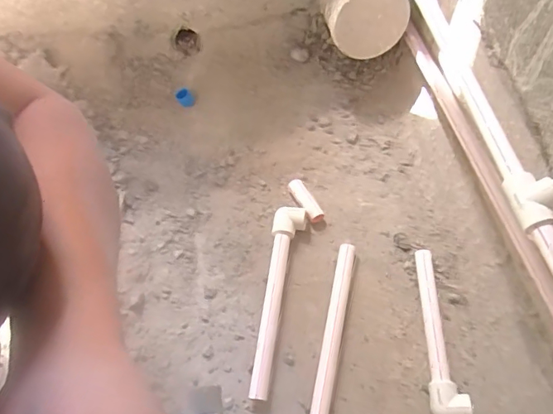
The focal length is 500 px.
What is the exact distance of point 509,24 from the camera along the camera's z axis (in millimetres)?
526

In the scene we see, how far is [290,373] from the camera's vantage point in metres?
0.579

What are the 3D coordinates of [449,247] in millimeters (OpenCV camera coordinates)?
(224, 53, 647)

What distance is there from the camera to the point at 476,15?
59.0 cm

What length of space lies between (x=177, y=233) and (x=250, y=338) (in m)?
0.179

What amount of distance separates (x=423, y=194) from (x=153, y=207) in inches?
14.81

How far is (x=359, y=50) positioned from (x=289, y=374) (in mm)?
456

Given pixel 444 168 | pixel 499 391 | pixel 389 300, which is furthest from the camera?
pixel 444 168

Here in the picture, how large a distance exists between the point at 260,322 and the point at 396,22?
0.445 metres

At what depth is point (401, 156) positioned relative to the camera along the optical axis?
71.7 cm

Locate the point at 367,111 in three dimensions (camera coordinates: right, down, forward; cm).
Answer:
(14.0, -14.7, 76.7)

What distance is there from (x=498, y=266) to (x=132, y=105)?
589 millimetres

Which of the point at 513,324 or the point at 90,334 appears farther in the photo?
the point at 513,324

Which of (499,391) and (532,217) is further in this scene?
(499,391)

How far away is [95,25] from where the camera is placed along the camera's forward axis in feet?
2.539

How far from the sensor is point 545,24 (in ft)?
1.533

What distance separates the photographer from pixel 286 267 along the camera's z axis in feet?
2.101

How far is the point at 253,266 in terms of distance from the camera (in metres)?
0.645

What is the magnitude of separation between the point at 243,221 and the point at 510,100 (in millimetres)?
357

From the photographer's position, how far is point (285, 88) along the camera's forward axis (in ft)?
2.638

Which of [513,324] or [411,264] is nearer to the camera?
[513,324]

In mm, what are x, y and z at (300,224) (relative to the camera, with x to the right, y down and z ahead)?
(32, 23, 658)

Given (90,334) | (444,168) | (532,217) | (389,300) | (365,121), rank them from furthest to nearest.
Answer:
(365,121)
(444,168)
(389,300)
(532,217)
(90,334)
